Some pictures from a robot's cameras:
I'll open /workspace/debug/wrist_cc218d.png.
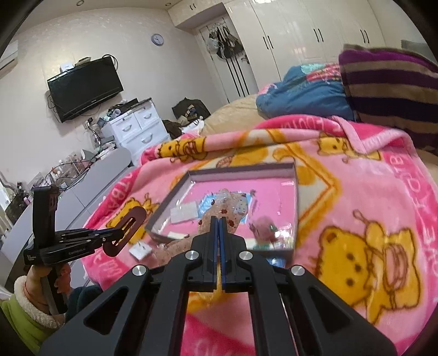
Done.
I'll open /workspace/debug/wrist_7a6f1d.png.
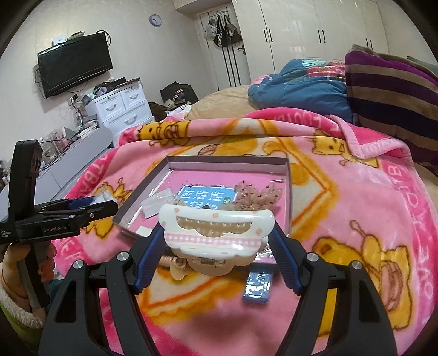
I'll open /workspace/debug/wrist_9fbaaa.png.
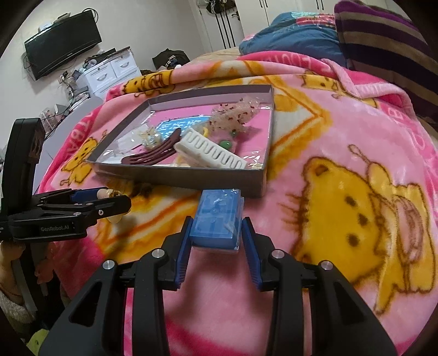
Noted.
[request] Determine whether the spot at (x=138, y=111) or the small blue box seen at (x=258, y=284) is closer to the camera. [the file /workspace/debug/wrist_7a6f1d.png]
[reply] The small blue box seen at (x=258, y=284).
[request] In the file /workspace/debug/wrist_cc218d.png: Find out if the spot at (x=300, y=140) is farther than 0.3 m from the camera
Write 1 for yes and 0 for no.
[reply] 1
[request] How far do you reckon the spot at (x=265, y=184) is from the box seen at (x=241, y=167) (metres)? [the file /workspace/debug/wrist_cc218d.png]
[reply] 0.077 m.
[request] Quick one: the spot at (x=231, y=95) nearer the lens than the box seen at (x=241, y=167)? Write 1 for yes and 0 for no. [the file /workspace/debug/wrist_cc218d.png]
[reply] 0
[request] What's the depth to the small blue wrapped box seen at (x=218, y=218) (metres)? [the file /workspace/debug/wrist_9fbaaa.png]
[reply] 0.108 m.
